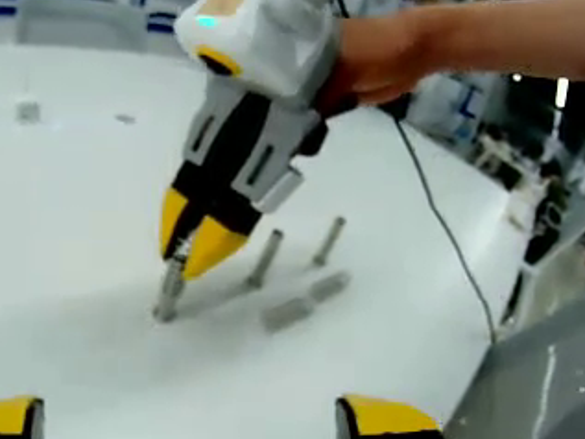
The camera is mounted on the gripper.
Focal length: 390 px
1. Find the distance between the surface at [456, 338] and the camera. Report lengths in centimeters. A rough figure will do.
43 cm or so.
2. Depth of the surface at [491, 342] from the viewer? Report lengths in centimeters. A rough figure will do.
45 cm, roughly.
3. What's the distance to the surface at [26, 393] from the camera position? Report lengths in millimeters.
I'd say 173 mm.
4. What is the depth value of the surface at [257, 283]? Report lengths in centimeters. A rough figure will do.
Close to 35 cm.
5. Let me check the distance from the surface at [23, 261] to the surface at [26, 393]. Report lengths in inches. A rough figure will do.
Looks like 5 in.
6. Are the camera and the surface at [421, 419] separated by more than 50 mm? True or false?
True.
